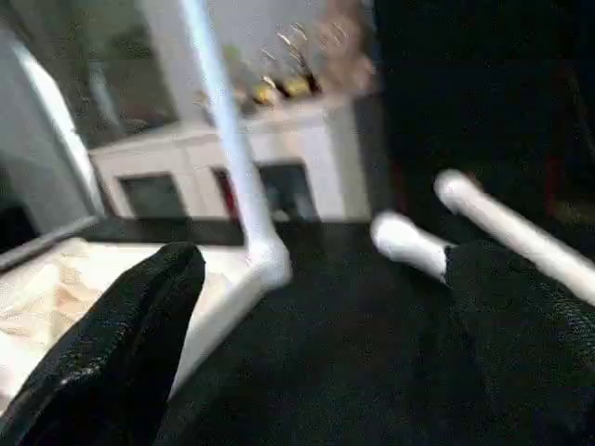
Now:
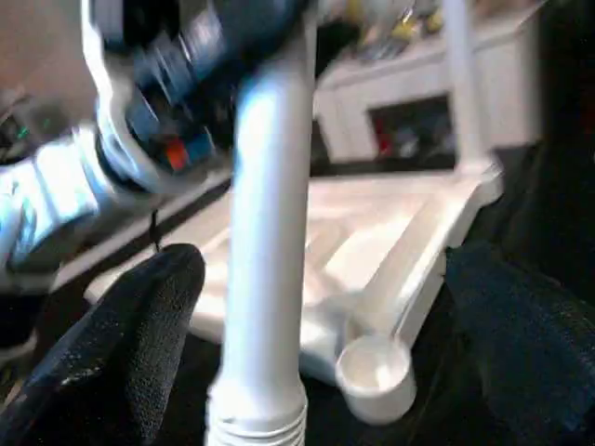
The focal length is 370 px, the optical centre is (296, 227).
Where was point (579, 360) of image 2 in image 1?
on the gripper
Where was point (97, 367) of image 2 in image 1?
on the gripper
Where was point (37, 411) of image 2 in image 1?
on the gripper
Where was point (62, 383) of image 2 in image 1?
on the gripper
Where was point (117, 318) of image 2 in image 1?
on the gripper
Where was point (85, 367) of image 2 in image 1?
on the gripper
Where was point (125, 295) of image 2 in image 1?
on the gripper
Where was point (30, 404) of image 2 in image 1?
on the gripper
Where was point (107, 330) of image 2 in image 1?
on the gripper
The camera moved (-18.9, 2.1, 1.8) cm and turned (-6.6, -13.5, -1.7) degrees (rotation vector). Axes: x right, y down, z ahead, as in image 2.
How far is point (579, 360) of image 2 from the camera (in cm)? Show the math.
Match in image 1: it moves with the camera, so can't triangulate
Estimated depth ~ 5.9 cm
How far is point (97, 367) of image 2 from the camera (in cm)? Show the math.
Match in image 1: it moves with the camera, so can't triangulate
Estimated depth ~ 5.8 cm
